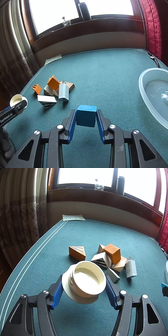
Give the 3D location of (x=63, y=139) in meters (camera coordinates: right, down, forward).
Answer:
(-0.020, 0.051, 0.059)

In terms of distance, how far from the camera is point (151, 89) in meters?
0.17

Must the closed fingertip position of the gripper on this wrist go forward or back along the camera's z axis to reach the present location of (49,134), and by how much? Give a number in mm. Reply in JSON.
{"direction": "back", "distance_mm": 65}

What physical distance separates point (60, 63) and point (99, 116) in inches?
17.86

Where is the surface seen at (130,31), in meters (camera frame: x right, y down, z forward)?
(0.348, -0.415, 0.434)

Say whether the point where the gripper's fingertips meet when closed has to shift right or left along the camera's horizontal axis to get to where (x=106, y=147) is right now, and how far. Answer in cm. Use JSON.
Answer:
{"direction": "right", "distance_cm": 3.5}

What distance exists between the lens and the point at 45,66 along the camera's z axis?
0.52m

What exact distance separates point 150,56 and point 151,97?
343mm

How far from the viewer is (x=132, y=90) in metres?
0.20

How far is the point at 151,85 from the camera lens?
187 mm

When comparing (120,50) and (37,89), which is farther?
(120,50)

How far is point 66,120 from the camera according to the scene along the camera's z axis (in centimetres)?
8.8

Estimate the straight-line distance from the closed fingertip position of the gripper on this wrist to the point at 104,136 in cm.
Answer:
6.4

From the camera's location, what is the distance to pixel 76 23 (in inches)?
19.11

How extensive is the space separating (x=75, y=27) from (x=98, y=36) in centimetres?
19.0

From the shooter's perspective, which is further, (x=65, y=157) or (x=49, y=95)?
(x=49, y=95)

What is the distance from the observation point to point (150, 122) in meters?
0.11

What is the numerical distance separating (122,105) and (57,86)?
0.21 meters

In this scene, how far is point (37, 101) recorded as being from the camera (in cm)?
25.5

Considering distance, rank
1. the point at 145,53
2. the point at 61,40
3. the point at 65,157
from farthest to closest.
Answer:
1. the point at 61,40
2. the point at 145,53
3. the point at 65,157

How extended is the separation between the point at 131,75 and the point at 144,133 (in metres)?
0.20

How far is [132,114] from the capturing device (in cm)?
14.4

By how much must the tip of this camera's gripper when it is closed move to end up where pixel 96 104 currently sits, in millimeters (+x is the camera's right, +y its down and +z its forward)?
(24, 4, 67)

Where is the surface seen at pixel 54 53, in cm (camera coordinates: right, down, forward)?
(-27.5, -28.4, 66.4)

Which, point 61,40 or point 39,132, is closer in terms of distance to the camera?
point 39,132

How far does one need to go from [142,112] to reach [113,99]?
0.273ft

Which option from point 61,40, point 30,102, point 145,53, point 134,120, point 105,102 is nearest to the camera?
point 134,120
